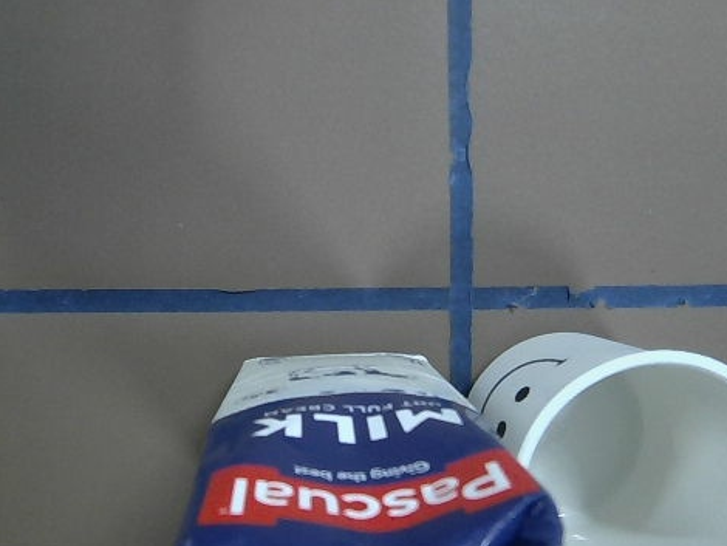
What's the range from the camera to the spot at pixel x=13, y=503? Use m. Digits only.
0.29

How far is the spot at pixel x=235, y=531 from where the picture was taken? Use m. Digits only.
0.14

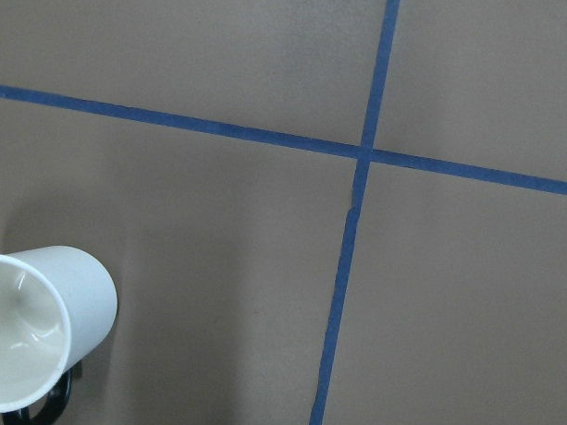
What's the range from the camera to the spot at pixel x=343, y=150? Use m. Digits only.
0.33

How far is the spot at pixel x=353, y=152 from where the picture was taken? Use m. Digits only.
0.33

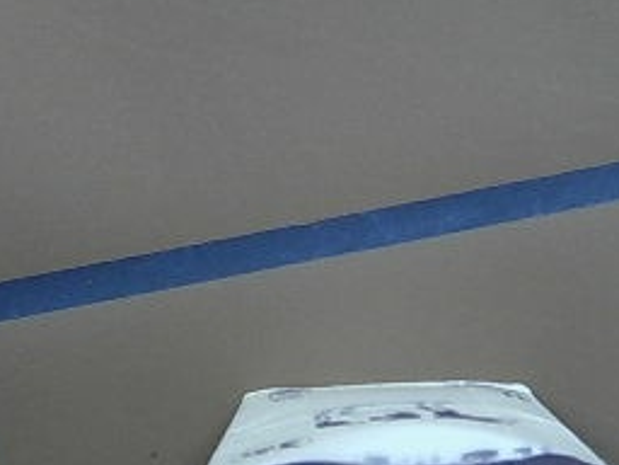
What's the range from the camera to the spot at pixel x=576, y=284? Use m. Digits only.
0.29

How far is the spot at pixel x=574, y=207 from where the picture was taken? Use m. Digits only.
0.29

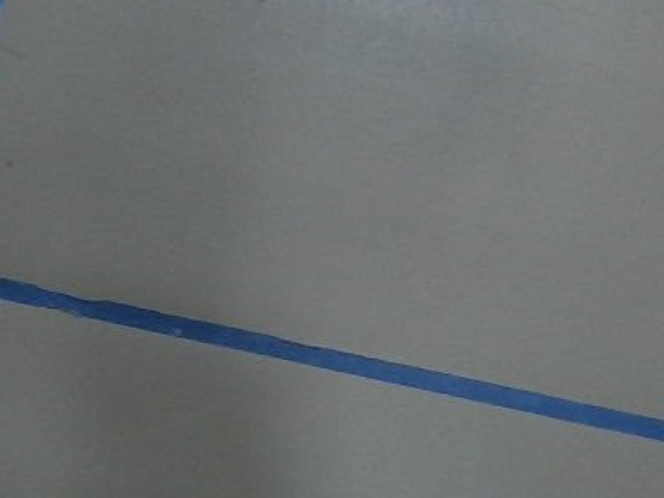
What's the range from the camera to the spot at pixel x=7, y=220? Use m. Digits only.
0.36

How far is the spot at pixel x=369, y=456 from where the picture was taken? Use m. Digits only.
0.37

